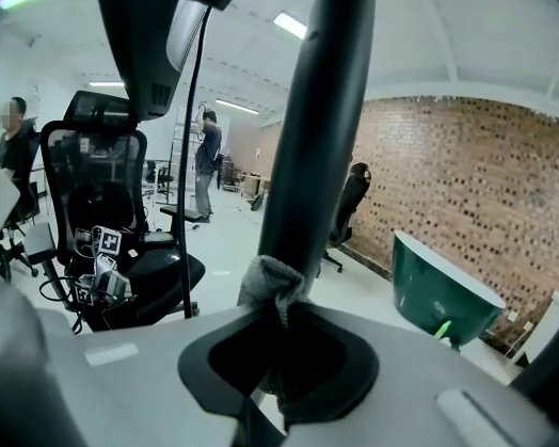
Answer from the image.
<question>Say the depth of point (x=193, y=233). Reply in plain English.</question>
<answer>It's about 194 centimetres away.</answer>
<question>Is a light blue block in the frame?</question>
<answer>no</answer>
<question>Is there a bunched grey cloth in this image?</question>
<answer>yes</answer>
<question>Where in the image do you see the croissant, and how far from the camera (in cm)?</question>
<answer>I don't see a croissant.</answer>
